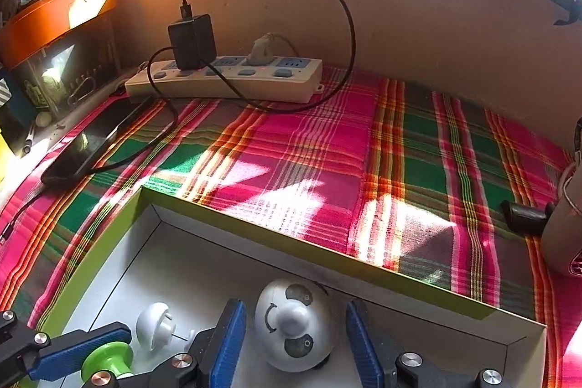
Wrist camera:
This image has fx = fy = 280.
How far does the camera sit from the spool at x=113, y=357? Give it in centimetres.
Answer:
10.2 centimetres
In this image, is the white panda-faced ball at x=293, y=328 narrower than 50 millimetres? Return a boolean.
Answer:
true
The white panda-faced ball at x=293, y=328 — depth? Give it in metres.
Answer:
0.115 metres
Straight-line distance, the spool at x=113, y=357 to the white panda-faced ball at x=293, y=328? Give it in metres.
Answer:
0.086 metres
